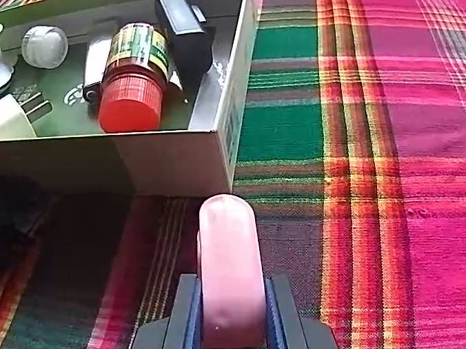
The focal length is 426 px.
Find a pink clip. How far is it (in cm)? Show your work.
Position in the image: (228, 271)
Endpoints: (199, 273), (261, 270)
Size in pixels = sqrt((261 - 199)^2 + (273 - 270)^2) = 62 px
True size ≈ 1.7 cm
Depth = focal length * true size / size in pixels = 426 * 1.7 / 62 = 11.7 cm
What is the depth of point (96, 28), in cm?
26.1
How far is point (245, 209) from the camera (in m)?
0.128
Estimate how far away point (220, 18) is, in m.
0.256
